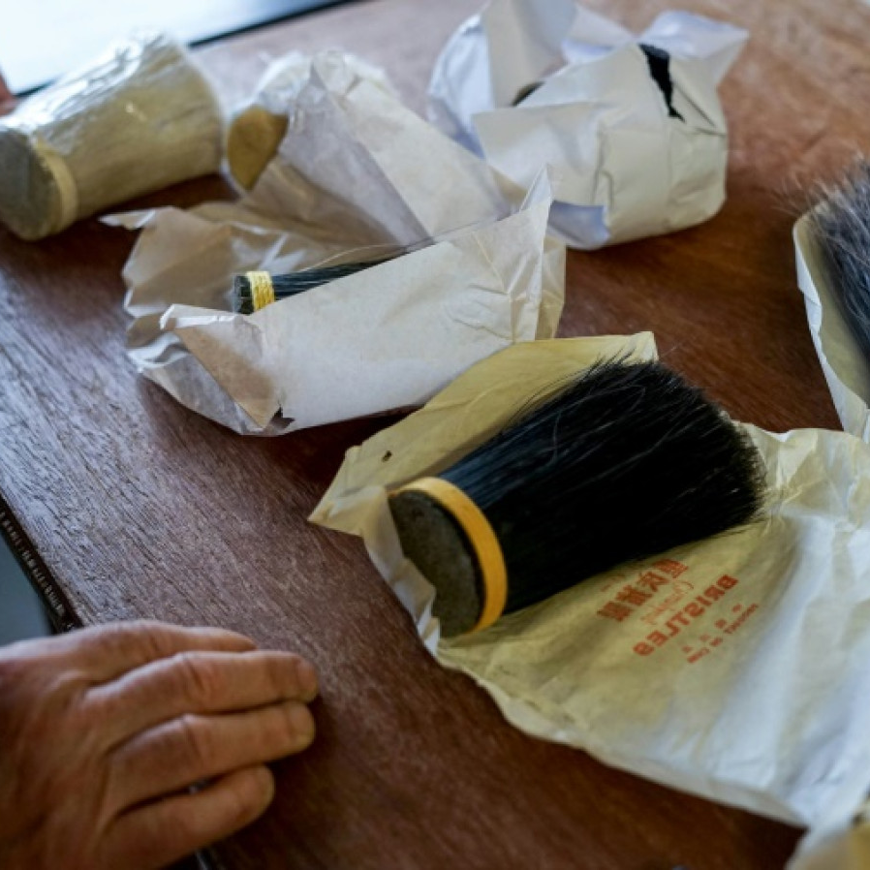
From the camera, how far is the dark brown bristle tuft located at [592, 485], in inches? 24.1 in
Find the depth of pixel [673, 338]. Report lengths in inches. 29.1 in
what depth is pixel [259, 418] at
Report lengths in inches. 26.2 in
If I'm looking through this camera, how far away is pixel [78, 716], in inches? 22.0 in
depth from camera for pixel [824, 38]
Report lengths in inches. 36.8 in
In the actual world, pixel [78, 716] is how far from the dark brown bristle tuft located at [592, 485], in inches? 7.1 in
